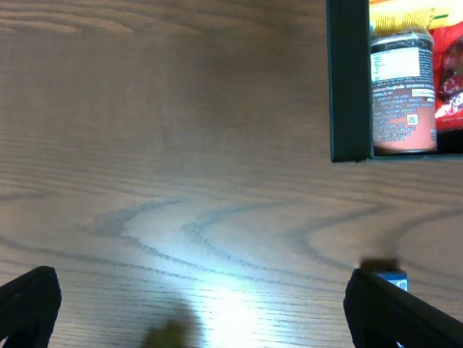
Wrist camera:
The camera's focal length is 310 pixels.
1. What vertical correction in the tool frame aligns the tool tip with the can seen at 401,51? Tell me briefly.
Estimate: 4.9 cm up.
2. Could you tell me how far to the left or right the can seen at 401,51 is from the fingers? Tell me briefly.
Something like 17.4 cm right.
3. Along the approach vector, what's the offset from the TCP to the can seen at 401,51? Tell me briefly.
21.4 cm or so.
